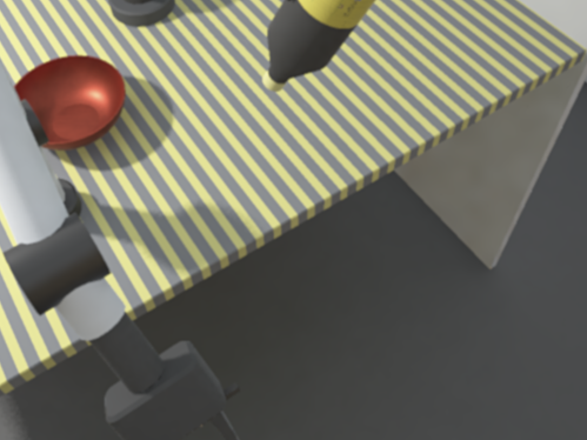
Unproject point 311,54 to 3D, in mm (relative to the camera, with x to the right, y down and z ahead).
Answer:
(21, -194, 786)

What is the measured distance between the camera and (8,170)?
562 mm

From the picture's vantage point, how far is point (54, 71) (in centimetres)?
112.8

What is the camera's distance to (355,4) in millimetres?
723

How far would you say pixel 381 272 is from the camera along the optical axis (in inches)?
73.06

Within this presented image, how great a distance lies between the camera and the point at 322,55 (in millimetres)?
792

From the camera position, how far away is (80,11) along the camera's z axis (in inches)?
50.25

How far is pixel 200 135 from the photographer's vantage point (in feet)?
3.624

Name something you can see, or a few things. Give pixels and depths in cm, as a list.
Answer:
- bowl [73,99]: 114.4 cm

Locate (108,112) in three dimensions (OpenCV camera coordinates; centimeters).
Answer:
(-31.3, -18.2, 112.2)

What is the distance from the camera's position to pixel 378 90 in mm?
1154
